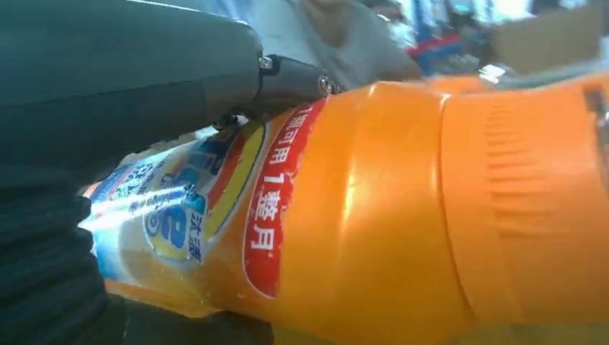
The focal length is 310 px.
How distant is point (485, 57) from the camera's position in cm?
63.4
